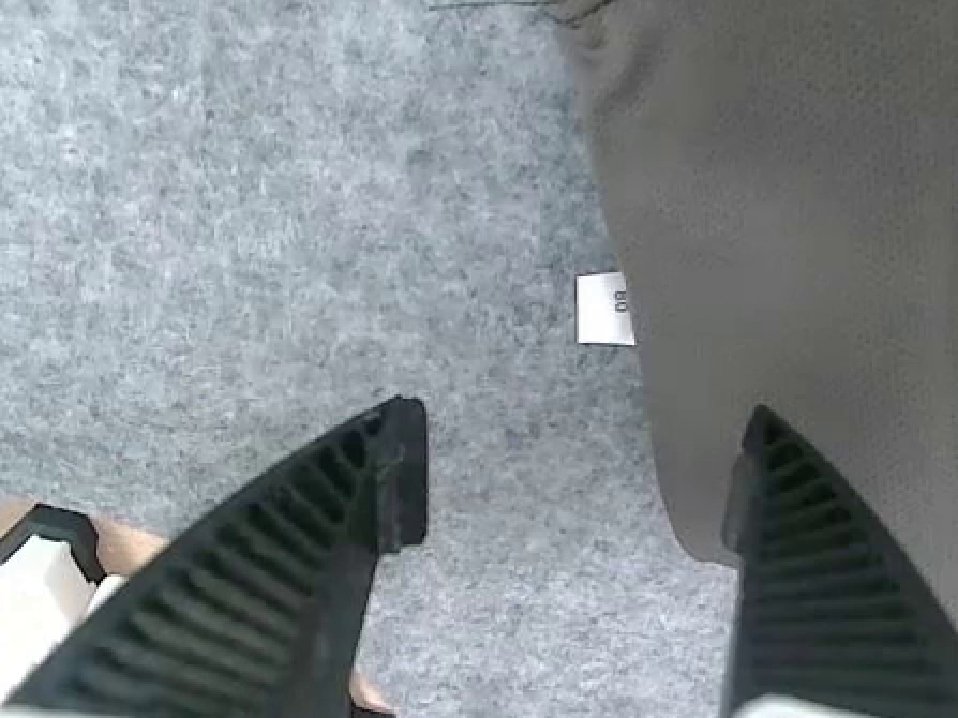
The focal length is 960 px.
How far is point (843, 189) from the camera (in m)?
0.169
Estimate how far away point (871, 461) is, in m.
0.185
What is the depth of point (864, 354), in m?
0.179
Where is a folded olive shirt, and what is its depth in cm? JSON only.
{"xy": [815, 183], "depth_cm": 17.0}
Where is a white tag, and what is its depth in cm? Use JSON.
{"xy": [605, 309], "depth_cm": 19.5}
